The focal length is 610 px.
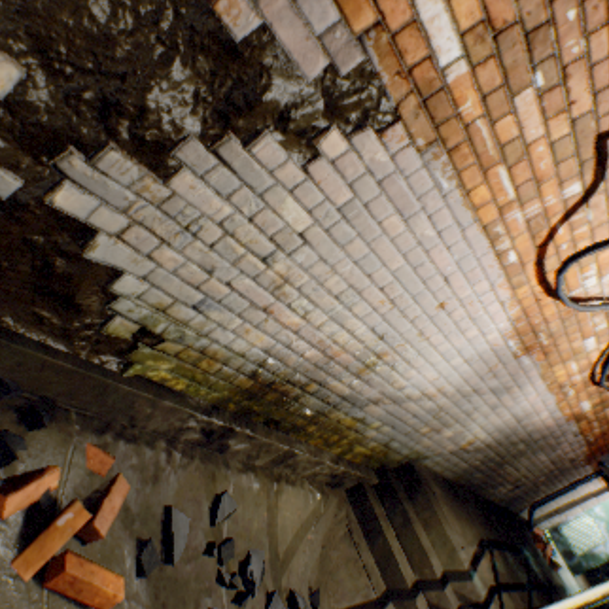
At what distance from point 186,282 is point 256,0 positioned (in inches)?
45.6

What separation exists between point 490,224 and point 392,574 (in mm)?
3011

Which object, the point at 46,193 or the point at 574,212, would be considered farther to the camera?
the point at 574,212

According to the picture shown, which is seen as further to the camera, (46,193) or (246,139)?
(246,139)

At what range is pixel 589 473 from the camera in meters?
9.05

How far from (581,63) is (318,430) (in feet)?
9.02

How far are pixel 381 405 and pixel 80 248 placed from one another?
105 inches

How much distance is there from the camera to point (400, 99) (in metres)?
2.02

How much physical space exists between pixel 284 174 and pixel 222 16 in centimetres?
66

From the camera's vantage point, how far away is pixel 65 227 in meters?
1.94

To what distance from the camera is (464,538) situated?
5.52m

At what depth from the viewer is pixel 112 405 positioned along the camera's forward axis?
8.93ft

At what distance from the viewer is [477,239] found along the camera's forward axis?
2922 mm

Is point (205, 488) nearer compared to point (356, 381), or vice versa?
point (205, 488)

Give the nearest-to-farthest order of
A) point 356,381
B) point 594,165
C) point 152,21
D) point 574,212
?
point 152,21
point 594,165
point 574,212
point 356,381

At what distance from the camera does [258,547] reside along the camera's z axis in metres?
3.76

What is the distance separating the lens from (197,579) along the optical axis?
3180 mm

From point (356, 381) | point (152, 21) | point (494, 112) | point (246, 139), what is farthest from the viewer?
point (356, 381)

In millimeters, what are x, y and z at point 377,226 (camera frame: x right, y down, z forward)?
(299, -334, 2563)

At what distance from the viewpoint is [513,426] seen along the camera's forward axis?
5742mm

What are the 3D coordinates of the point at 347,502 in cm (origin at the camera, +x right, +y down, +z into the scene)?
(33, 158, 496)

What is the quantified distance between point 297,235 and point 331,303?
1.94 feet

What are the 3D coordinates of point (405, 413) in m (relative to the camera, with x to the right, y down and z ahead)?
(0.72, 0.78, 4.48)
